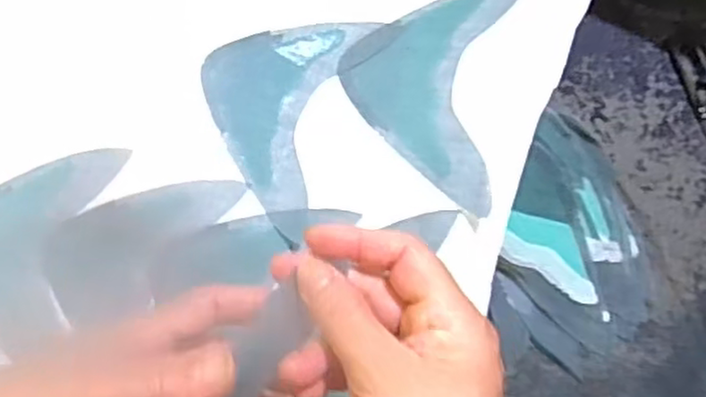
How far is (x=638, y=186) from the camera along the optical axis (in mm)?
554

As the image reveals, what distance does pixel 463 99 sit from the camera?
0.495 metres

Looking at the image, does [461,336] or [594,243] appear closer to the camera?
[461,336]

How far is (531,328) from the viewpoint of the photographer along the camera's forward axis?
0.525 m

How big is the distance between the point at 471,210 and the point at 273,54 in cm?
18.6

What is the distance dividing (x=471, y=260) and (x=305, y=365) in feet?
0.694

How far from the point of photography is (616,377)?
0.535 metres

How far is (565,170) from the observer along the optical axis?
0.496 m

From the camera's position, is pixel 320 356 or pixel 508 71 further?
pixel 508 71

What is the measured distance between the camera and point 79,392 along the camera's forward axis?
9.69 inches

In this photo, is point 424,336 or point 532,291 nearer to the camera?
point 424,336

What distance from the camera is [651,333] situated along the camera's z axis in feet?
1.779

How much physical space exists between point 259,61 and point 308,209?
12.2cm

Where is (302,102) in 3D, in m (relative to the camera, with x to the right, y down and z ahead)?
(-0.041, -0.075, 0.513)

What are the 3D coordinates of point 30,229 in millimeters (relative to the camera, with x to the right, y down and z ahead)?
(-235, 24, 451)

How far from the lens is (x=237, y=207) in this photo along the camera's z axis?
1.617 ft

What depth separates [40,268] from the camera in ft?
1.479

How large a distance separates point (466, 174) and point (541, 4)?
0.459 ft

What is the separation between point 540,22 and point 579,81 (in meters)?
0.077

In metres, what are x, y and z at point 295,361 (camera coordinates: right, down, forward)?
(-0.027, 0.069, 0.295)

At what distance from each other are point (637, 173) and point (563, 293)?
11.3 cm
